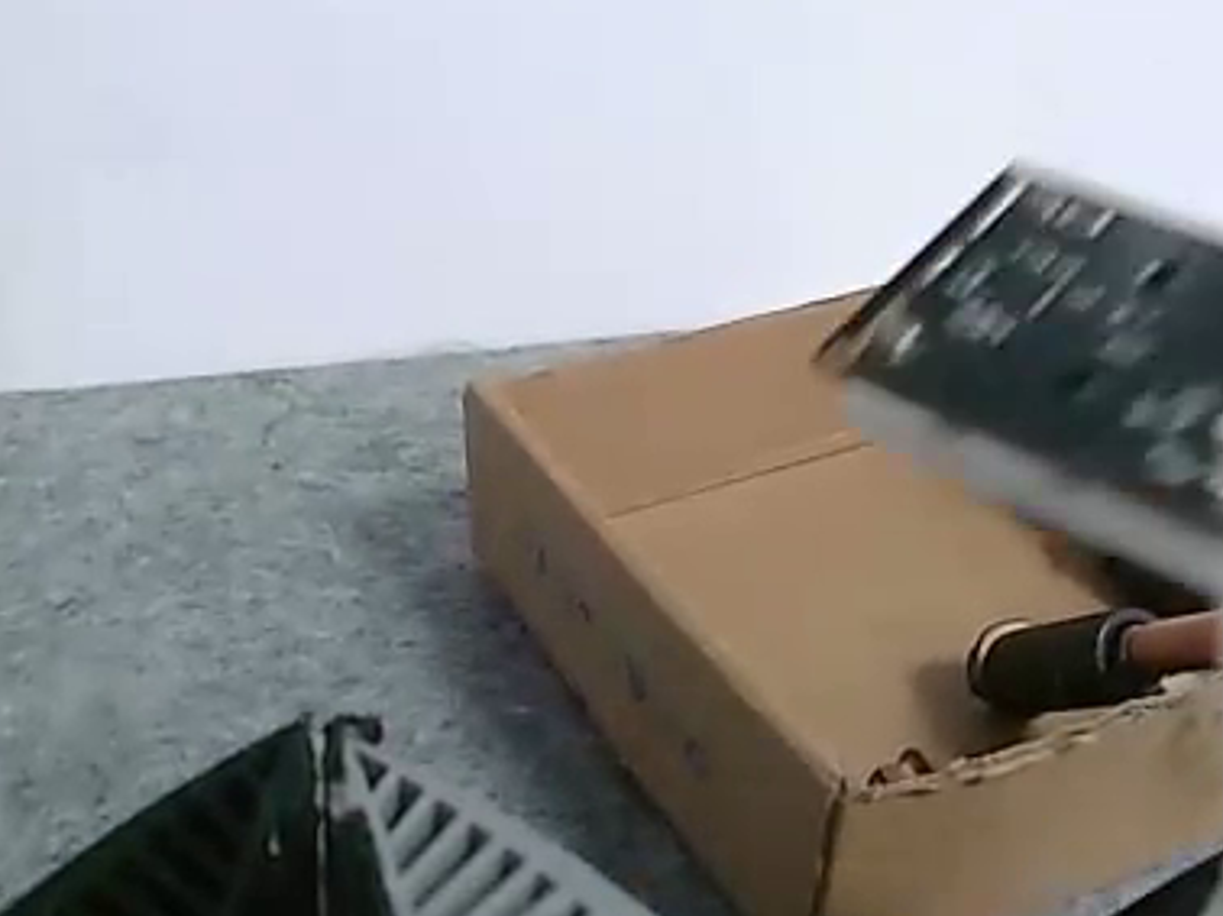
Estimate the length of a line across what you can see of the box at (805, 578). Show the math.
Real span ~ 15.8 cm
Opposite edges: (629, 351), (1056, 901)
Span in the image = sqrt((1056 - 629)**2 + (901 - 351)**2) = 696 px
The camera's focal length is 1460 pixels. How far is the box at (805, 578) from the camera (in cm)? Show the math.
Depth = focal length * real span / span in the image = 1460 * 15.8 / 696 = 33.1 cm
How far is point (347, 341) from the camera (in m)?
0.474
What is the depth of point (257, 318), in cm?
46.7
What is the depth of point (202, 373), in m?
0.474
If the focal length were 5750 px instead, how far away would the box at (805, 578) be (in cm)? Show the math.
Depth = focal length * real span / span in the image = 5750 * 15.8 / 696 = 130.5 cm
